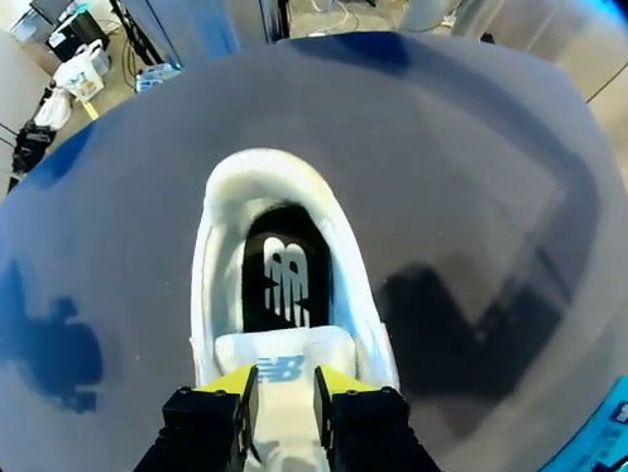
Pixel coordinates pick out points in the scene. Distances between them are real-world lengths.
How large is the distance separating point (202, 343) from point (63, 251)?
9.95 inches

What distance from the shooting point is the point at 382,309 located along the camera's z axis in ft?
0.659

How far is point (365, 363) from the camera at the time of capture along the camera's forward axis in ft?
0.352

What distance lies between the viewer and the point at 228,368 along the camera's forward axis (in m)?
0.108

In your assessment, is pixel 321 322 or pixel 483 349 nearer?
pixel 321 322

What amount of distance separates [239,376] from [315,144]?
200 millimetres

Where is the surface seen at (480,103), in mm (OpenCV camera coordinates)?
(213, -171, 259)

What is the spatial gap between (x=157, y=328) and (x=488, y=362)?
11.97 inches

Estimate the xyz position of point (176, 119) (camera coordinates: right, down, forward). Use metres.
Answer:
(-0.143, -0.130, 0.241)

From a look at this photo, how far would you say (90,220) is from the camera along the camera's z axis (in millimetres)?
214

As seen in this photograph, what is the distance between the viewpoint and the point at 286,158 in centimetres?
10.1

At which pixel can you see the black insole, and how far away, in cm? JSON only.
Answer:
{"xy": [287, 276], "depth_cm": 16.3}

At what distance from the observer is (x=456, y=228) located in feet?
0.717

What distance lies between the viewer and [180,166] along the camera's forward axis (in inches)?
8.94

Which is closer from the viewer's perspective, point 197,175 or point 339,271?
point 339,271

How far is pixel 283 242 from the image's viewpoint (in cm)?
16.5

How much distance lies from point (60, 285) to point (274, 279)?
0.265 metres

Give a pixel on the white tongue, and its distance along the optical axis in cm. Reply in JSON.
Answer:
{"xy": [283, 361], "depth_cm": 10.3}

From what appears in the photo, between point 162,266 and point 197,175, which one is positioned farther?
point 197,175
